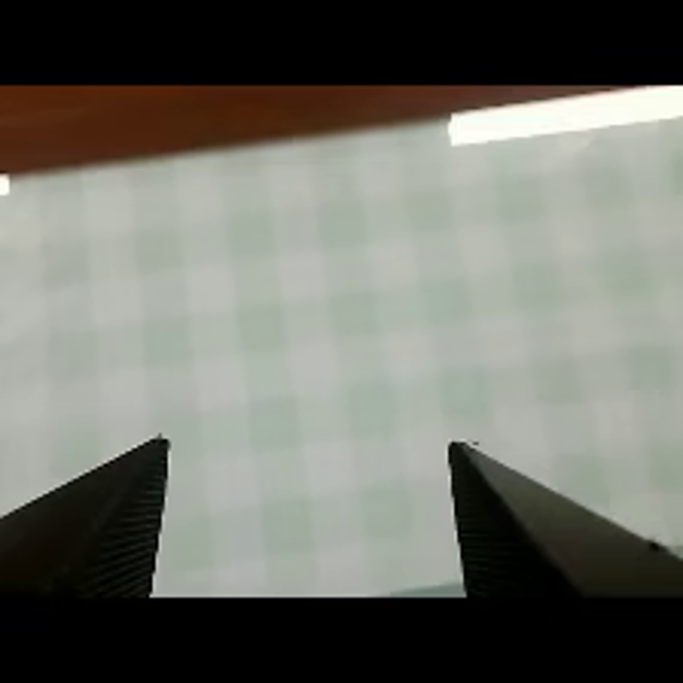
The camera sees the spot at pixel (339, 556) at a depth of 56.2 centimetres.
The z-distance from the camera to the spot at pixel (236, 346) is 60.3 centimetres.
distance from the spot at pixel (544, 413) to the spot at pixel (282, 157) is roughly 31.4 centimetres
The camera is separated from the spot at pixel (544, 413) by 59.6 centimetres.
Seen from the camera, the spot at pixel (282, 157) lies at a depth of 64.8 centimetres.
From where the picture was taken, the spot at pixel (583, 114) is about 65.6 centimetres away.
